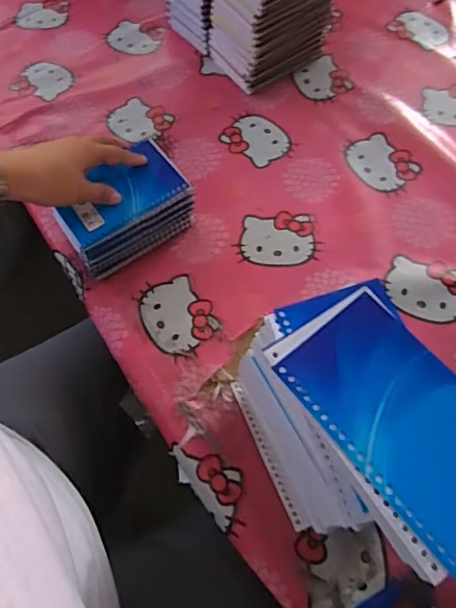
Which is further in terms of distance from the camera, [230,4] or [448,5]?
[448,5]

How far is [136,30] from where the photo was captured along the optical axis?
2.348 feet

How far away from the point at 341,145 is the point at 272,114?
0.312ft

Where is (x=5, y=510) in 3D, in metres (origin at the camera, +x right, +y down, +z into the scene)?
(-0.104, 0.092, 0.247)

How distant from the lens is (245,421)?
0.527 meters

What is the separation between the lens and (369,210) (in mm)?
625

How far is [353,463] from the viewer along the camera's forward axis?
0.311 metres

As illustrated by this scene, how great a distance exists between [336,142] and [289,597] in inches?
18.81

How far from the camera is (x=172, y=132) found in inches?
25.40

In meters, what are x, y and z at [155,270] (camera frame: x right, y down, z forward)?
(-0.082, -0.041, 0.573)

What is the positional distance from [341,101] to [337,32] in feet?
0.424

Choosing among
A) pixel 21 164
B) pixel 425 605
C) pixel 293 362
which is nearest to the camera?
pixel 293 362

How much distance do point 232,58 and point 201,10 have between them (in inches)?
3.13

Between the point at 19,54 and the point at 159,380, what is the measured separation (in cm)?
52.1

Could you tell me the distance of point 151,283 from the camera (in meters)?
0.568

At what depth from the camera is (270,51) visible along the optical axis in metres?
0.634

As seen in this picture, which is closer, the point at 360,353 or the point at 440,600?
the point at 360,353

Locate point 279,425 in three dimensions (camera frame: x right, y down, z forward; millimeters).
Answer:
(35, 88, 437)

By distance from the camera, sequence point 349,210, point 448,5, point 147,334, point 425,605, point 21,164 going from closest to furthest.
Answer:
1. point 21,164
2. point 425,605
3. point 147,334
4. point 349,210
5. point 448,5

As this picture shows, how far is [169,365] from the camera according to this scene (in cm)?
53.8

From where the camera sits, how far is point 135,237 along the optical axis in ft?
1.788

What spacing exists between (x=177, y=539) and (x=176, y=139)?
441 mm

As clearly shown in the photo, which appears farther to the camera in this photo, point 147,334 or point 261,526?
point 147,334
